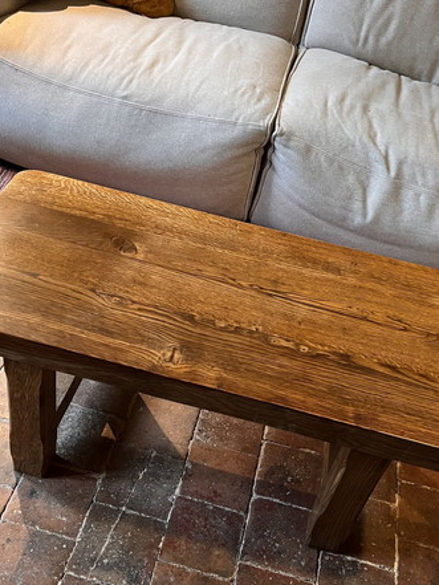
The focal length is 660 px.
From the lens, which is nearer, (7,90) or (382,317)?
(382,317)

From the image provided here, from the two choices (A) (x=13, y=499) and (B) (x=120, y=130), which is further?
(B) (x=120, y=130)

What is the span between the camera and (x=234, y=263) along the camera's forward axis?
140 centimetres

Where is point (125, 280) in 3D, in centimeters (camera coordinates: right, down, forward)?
(-18, -2, 130)

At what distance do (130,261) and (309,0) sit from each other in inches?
68.5

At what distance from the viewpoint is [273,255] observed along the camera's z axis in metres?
1.44

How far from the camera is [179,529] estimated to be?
1.46 metres

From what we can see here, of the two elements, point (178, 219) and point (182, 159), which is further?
point (182, 159)

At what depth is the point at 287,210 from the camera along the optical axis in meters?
2.24

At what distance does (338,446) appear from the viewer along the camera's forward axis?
1260 mm

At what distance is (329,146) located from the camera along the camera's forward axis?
6.86 feet

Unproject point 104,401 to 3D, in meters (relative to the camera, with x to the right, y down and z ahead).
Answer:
(-0.31, 0.29, 1.72)

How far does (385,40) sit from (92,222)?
1.67m

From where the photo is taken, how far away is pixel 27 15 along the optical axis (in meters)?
2.28

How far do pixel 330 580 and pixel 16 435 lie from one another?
77 centimetres

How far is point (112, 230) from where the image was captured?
4.64ft

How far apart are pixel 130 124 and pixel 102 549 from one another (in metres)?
1.32

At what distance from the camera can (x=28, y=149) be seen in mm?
2296

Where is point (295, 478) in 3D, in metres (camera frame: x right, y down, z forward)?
(0.19, 0.47, 1.62)

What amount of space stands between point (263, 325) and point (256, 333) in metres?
0.03

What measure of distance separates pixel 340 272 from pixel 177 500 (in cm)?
65
